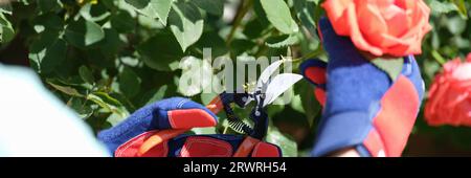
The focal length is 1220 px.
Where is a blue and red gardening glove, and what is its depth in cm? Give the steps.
Position in the image: (172, 135)
Edge pixels: (98, 133), (278, 148)
Span in the image = sqrt((278 - 98)^2 + (148 - 133)^2) = 181 px
Actual span: about 18.3 cm
Depth = focal length * actual span / span in the image = 1220 * 18.3 / 181 = 123.3 cm
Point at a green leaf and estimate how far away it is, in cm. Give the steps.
Position in the image: (160, 51)
Edge pixels: (138, 52), (182, 51)
Span in the image = sqrt((182 - 138)^2 + (52 - 51)^2) = 44 px
Actual span: about 5.9 cm
Depth = focal length * actual span / span in the image = 1220 * 5.9 / 44 = 163.6 cm
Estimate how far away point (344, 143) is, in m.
1.047
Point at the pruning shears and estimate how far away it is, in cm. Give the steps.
Position in the image: (244, 99)
Edge pixels: (139, 152), (300, 79)
Span in the image = sqrt((300 - 139)^2 + (152 - 79)^2) = 177 px
Actual span: about 18.0 cm
Depth = focal length * actual span / span in the image = 1220 * 18.0 / 177 = 124.1 cm
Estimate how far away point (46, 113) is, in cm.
107.1
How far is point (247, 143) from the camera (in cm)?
123.7
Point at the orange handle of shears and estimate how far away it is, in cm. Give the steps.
Position in the image: (175, 132)
Edge pixels: (137, 152), (222, 103)
Span in the image = sqrt((222 - 137)^2 + (152 - 103)^2) = 98 px
Actual span: about 9.9 cm
Depth = focal length * actual span / span in the image = 1220 * 9.9 / 98 = 123.2 cm
